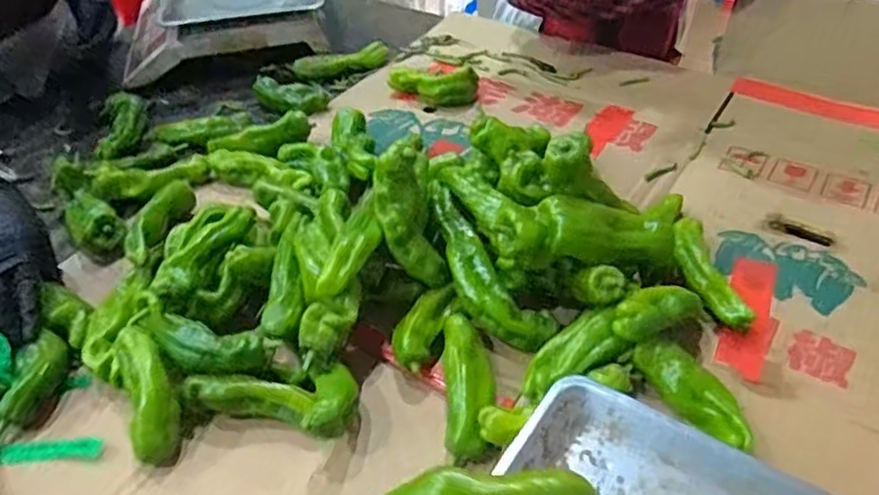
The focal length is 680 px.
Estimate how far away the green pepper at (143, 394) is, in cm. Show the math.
Endpoints: (130, 325), (166, 465)
Physical size: about 12.2 cm
Size in the image = sqrt((166 - 130)^2 + (465 - 325)^2) = 145 px
Depth = focal length * physical size / size in the image = 680 * 12.2 / 145 = 57.2 cm
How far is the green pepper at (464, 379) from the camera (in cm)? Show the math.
Endpoints: (461, 313), (467, 462)
Physical size: about 12.8 cm
Size in the image = sqrt((467 - 461)^2 + (462 - 313)^2) = 149 px
Depth = focal length * physical size / size in the image = 680 * 12.8 / 149 = 58.4 cm
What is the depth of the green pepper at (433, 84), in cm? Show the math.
Endpoints: (387, 83), (479, 82)
Physical size: about 12.9 cm
Size in the image = sqrt((479 - 387)^2 + (83 - 82)^2) = 92 px
Depth = focal length * physical size / size in the image = 680 * 12.9 / 92 = 95.3 cm
